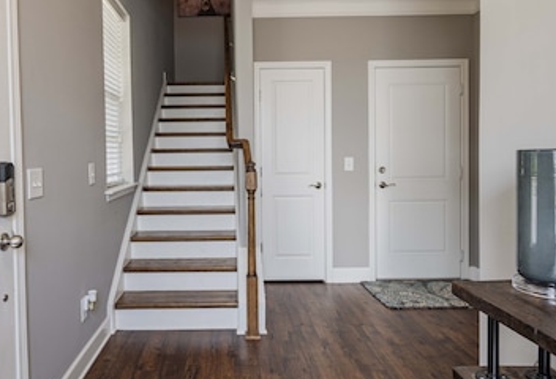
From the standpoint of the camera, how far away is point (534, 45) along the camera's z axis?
1240 mm

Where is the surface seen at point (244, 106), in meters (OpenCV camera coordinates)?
(-0.27, -0.64, 2.91)

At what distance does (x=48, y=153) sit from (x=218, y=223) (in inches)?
68.2

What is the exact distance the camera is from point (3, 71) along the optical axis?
4.26ft

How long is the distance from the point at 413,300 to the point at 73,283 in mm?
2608

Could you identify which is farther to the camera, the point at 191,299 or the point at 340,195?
the point at 340,195

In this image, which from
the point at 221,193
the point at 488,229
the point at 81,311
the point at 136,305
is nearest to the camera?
the point at 488,229

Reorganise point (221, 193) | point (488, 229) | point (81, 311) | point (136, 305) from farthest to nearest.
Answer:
point (221, 193) > point (136, 305) > point (81, 311) > point (488, 229)

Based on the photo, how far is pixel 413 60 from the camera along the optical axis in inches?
148

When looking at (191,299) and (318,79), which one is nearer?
(191,299)

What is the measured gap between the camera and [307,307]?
3.23 meters

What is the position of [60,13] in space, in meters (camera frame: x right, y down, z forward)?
(-1.07, -0.87, 1.77)

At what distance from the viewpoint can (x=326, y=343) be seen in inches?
103

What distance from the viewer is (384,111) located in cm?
377

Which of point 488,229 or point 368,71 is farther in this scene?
point 368,71

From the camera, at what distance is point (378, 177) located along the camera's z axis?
3825 millimetres

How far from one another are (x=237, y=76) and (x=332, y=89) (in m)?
1.15

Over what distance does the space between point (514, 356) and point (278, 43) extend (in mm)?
3012

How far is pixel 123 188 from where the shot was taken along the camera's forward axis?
2.90 m

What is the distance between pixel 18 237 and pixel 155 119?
313 cm

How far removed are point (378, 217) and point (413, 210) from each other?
0.33 m

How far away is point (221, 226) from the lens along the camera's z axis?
10.7ft

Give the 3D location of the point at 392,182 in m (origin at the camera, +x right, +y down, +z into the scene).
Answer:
(1.05, -0.09, 3.84)
